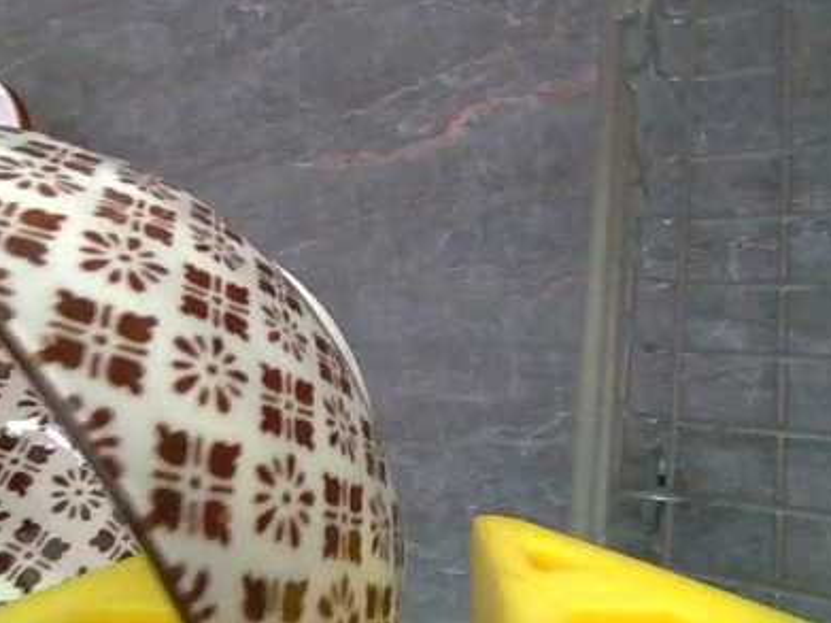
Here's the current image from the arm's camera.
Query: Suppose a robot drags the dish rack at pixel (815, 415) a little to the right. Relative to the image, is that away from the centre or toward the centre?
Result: Away from the centre
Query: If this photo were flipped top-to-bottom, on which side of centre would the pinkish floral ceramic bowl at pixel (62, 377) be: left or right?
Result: Left
